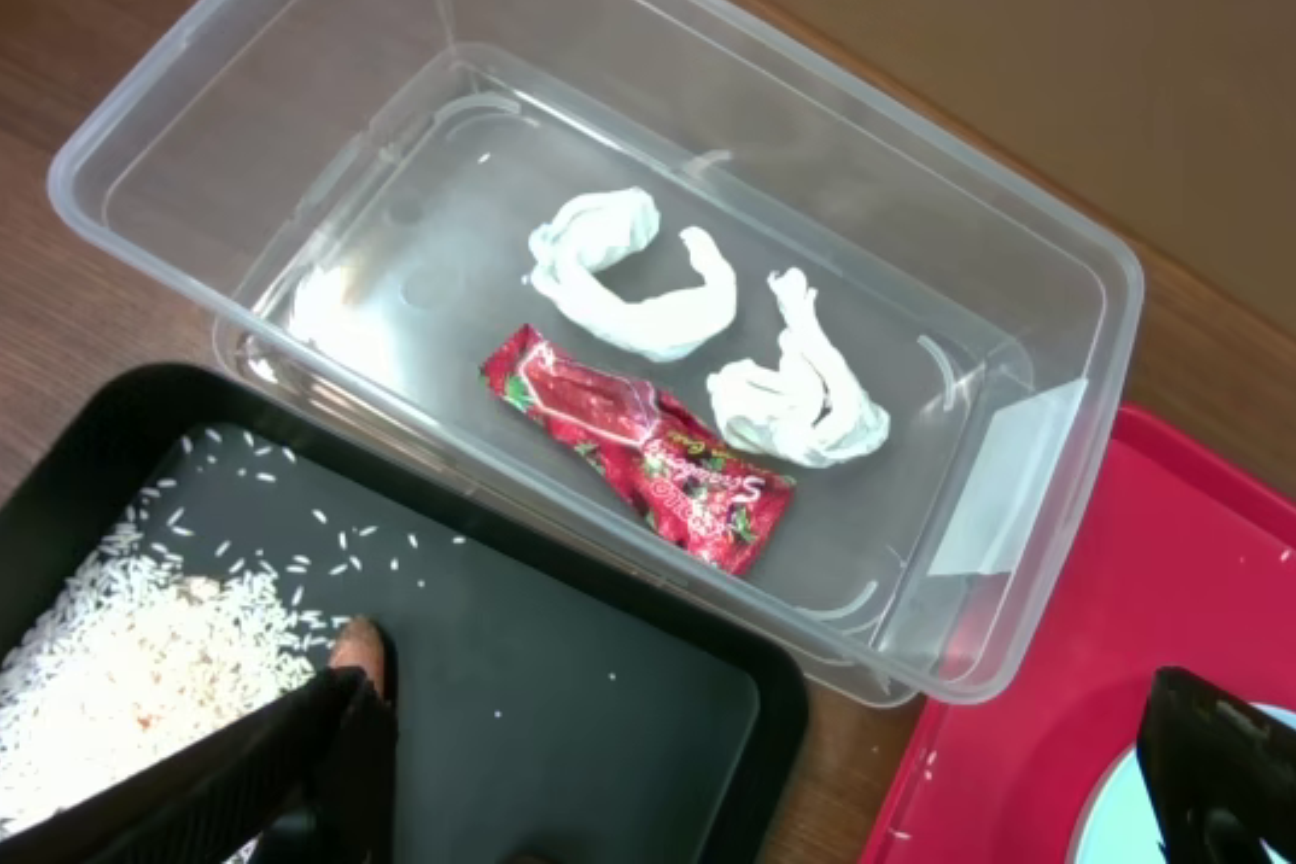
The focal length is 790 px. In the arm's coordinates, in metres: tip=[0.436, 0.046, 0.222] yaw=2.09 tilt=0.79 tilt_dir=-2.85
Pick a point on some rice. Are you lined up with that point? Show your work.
Rice: at (155, 655)
Where the gripper would land, going straight down: (631, 689)
Error right in the picture ~ -0.168 m
Error up in the picture ~ 0.010 m
Picture right, in the arm's axes = (cos(yaw), sin(yaw)) = (cos(2.09), sin(2.09)) = (-0.496, 0.868)
Picture up, in the arm's axes = (-sin(yaw), cos(yaw)) = (-0.868, -0.496)
Move = error right * picture right + error up * picture up = -0.168 * (-0.496, 0.868) + 0.010 * (-0.868, -0.496) = (0.075, -0.151) m
New position = tip + move = (0.436, 0.046) + (0.075, -0.151) = (0.511, -0.105) m
Distance to move = sqrt(0.075**2 + (-0.151)**2) = 0.169 m
Lined up (within 0.02 m)? 0.169 >= 0.02, so no
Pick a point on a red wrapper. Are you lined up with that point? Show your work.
Red wrapper: at (708, 500)
Where the gripper would land, going straight down: (631, 689)
Error right in the picture ~ 0.026 m
Error up in the picture ~ 0.075 m
Picture right, in the arm's axes = (cos(yaw), sin(yaw)) = (cos(2.09), sin(2.09)) = (-0.496, 0.868)
Picture up, in the arm's axes = (-sin(yaw), cos(yaw)) = (-0.868, -0.496)
Move = error right * picture right + error up * picture up = 0.026 * (-0.496, 0.868) + 0.075 * (-0.868, -0.496) = (-0.078, -0.015) m
New position = tip + move = (0.436, 0.046) + (-0.078, -0.015) = (0.358, 0.031) m
Distance to move = sqrt((-0.078)**2 + (-0.015)**2) = 0.079 m
Lined up (within 0.02 m)? 0.079 >= 0.02, so no
